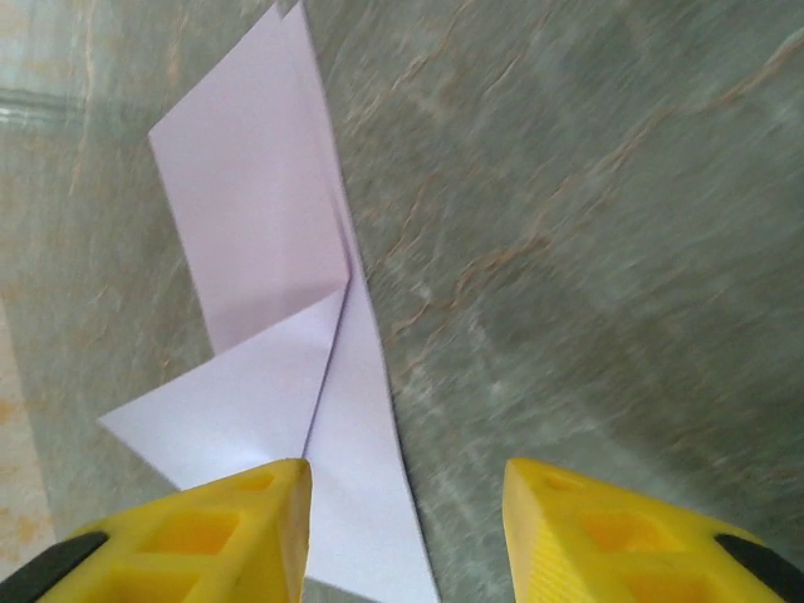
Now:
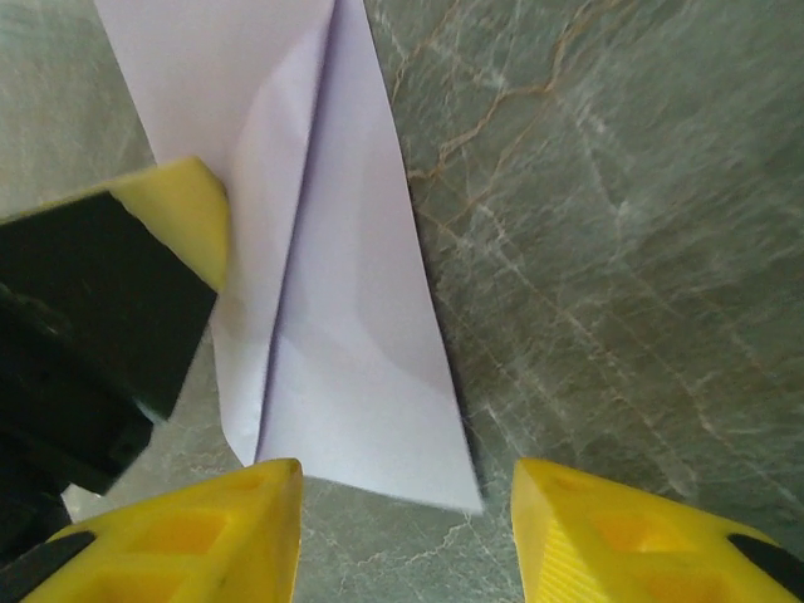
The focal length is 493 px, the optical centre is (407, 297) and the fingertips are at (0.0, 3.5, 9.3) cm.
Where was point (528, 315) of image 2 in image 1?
[446, 445]
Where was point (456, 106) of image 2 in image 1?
[401, 302]
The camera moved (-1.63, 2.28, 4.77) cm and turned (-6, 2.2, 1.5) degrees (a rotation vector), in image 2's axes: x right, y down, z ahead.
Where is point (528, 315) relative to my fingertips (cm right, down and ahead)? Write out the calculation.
In image 1: (446, 445)
Lens distortion: small
Corrected for the turn = (446, 445) rotated by (6, -2.2, -1.5) degrees = (429, 389)
Disparity in x = 429 - 528 = -99 px
Pixels from centre = 429 - 407 = 22 px
Depth = (focal length · move right - pixels from centre · move ahead) / disparity = (493 · (-1.63) - 22 · 4.77) / (-99) = (-803.59 - 104.94) / (-99) = -908.53 / (-99) = 9.2 cm
Right of the camera = (x - centre x) · depth / focal length = (528 - 407) · 9.2 / 493 = 2.3 cm
Down from the camera = (y - centre y) · depth / focal length = (315 - 297) · 9.2 / 493 = 0.3 cm
From the fingertips = (right, down, depth) - fingertips = (2.3, 0.3, 9.2) - (0.0, 3.5, 9.3) = (2.3, -3.2, -0.1) cm
Would closing now pinch that exact spot? no
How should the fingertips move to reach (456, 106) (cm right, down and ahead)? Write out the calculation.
In image 1: (401, 302)
Lens distortion: small
Corrected for the turn = (401, 302) rotated by (6, -2.2, -1.5) degrees = (381, 251)
Disparity in y = 251 - 106 = 145 px
Pixels from centre = 251 - 297 = -46 px
Depth = (focal length · move down - pixels from centre · move ahead) / disparity = (493 · 2.28 - (-46) · 4.77) / 145 = (1124.04 - (-219.42)) / 145 = 1343.46 / 145 = 9.3 cm
Right of the camera = (x - centre x) · depth / focal length = (456 - 407) · 9.3 / 493 = 0.9 cm
Down from the camera = (y - centre y) · depth / focal length = (106 - 297) · 9.3 / 493 = -3.6 cm
From the fingertips = (right, down, depth) - fingertips = (0.9, -3.6, 9.3) - (0.0, 3.5, 9.3) = (0.9, -7.1, 0.0) cm
Would closing now pinch that exact spot? no
